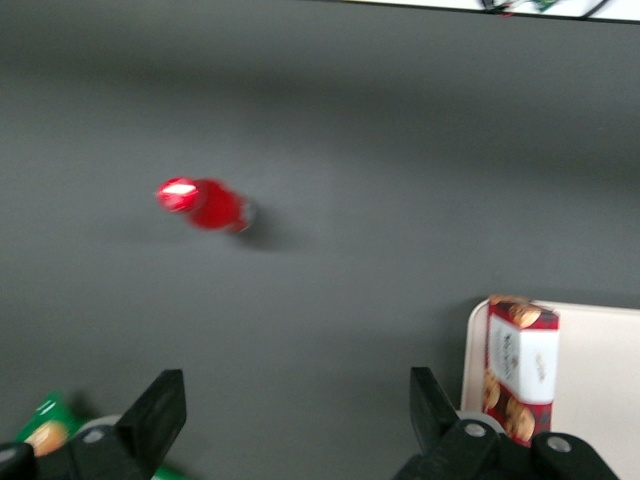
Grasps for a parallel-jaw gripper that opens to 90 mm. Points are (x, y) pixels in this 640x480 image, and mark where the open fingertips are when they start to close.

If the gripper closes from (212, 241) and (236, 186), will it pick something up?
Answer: No

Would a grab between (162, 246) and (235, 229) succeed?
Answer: No

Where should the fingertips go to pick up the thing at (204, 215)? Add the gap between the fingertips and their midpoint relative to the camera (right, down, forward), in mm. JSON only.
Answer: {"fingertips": [[187, 230], [213, 175]], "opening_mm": 59, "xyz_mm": [-120, -42, 378]}

